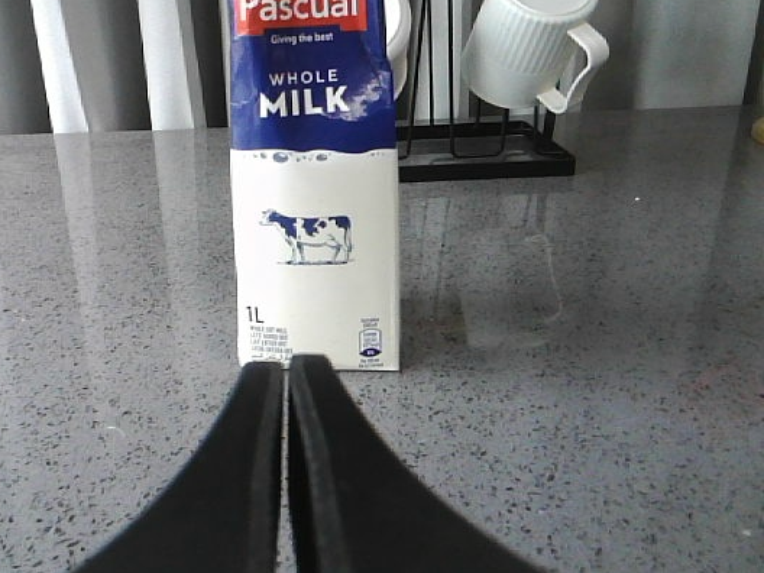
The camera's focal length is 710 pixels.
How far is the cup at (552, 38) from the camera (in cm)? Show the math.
Real size ≈ 10.0 cm
Edges: (479, 10), (606, 59)
Size in the image = √((606 − 479)² + (59 − 10)²) = 136 px
Depth = focal length × real size ÷ size in the image = 710 × 10.0 ÷ 136 = 52.2 cm
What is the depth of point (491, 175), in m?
0.582
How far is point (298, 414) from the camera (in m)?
0.095
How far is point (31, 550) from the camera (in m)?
0.243
